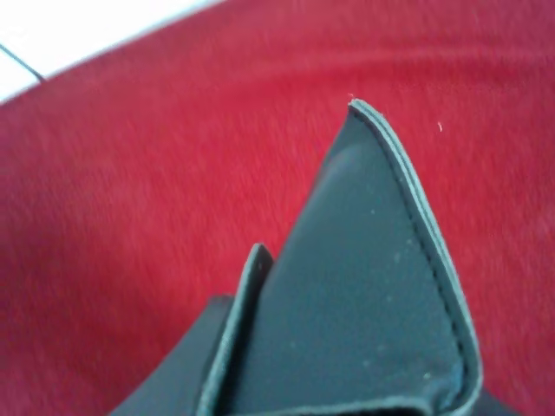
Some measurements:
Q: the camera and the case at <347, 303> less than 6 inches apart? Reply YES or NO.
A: YES
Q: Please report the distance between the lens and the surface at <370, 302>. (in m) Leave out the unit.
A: 0.083
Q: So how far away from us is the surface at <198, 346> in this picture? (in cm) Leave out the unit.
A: 9.2
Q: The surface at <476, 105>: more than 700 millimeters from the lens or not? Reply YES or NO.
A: NO
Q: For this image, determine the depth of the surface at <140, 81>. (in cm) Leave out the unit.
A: 32.2
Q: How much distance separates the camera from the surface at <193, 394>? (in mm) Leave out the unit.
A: 78
